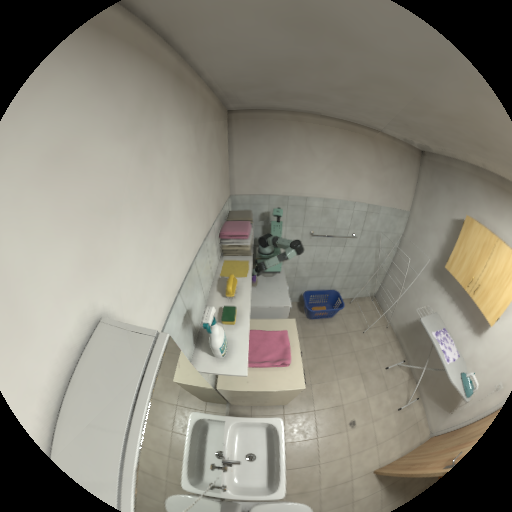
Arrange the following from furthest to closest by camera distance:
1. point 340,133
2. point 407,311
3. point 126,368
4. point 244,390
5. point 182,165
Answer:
point 407,311 → point 340,133 → point 244,390 → point 182,165 → point 126,368

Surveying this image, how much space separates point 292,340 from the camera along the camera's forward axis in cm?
117.8

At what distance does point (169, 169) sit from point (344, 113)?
4.942 ft

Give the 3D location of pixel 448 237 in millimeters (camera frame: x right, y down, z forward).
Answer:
(2124, -204, 1061)

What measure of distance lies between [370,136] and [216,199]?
1744mm

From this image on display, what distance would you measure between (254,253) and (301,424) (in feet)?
6.688

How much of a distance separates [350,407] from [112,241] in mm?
2321

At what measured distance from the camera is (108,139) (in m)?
0.194

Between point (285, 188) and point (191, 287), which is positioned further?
point (285, 188)

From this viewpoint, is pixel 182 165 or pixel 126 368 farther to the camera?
pixel 182 165

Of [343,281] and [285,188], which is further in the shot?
[343,281]

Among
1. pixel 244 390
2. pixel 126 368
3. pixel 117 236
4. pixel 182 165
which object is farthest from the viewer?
pixel 244 390

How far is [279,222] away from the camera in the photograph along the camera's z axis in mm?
1637

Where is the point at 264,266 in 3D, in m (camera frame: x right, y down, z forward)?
(0.069, 0.085, 1.407)

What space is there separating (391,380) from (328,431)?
1.039 m

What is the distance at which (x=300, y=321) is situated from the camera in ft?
7.468

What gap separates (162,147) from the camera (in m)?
0.402

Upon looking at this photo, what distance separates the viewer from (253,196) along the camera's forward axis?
1718mm

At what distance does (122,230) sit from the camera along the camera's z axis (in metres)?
0.293

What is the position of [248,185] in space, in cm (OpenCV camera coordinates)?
(-7.6, -71.1, 166.1)

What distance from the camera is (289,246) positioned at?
1.405m

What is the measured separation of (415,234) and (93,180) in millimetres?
2813

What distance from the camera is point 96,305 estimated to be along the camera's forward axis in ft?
0.690
